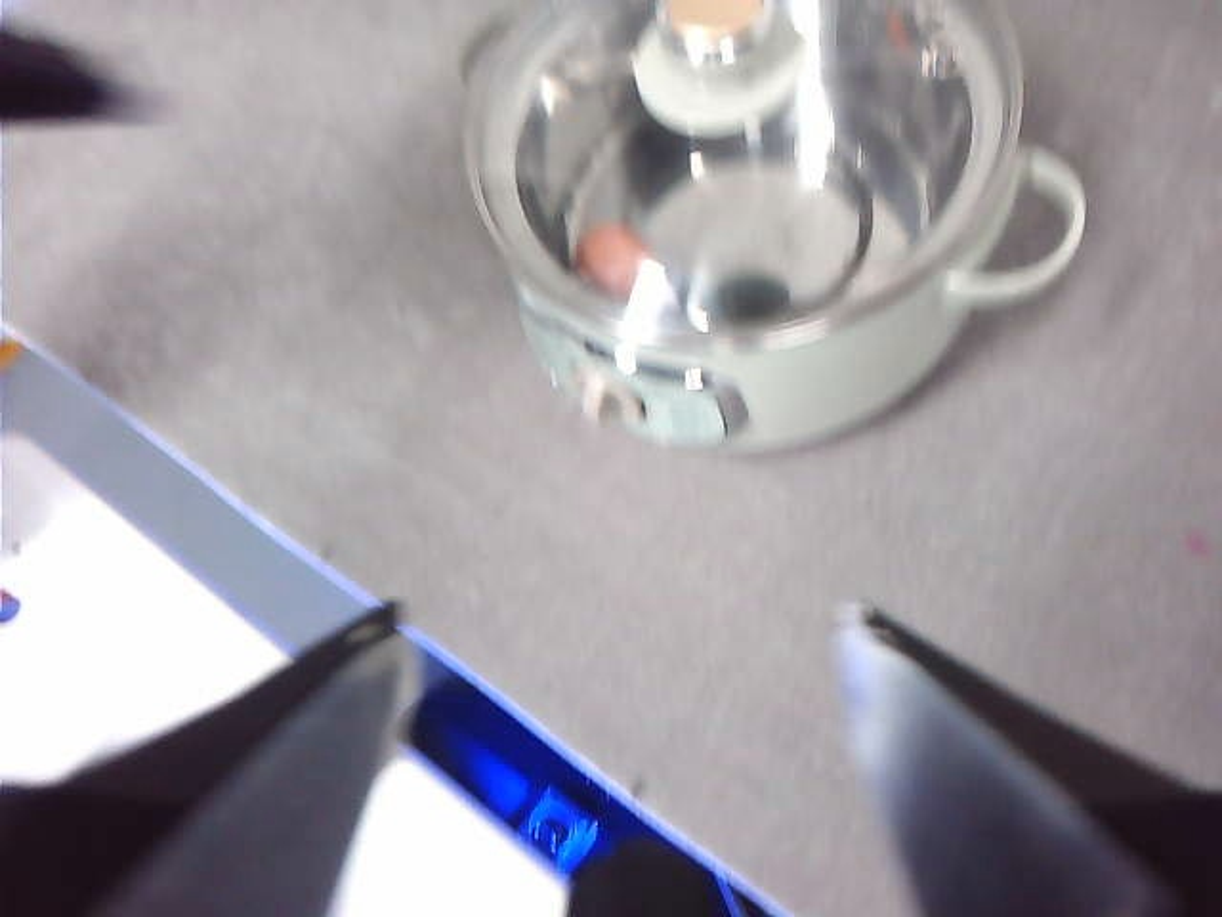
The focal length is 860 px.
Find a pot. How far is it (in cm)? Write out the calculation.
Pixel: (802, 392)
Edge pixels: (485, 227), (1081, 227)
Apparent span = 1081 - 485 = 596 px
True span ≈ 24.8 cm
Depth = focal length · true span / apparent span = 860 · 24.8 / 596 = 35.8 cm
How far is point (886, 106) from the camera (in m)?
0.429
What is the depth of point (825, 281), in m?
0.450
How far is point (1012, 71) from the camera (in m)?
0.355
